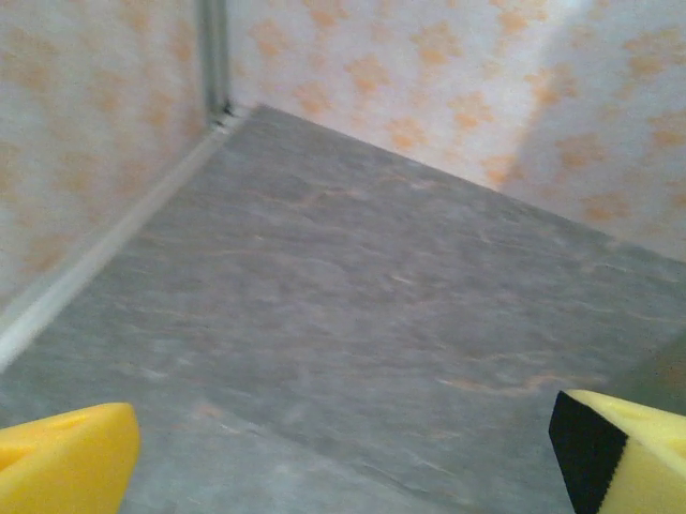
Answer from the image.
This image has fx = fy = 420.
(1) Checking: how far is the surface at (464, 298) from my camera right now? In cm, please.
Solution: 47.6 centimeters
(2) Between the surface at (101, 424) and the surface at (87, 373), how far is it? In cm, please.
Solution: 33.3 centimeters
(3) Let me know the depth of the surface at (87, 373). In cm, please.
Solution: 36.0 centimeters
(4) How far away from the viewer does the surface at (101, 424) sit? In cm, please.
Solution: 8.2 centimeters
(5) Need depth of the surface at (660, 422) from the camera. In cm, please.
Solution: 7.3 centimeters
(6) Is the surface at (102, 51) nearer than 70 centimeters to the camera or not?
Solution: yes
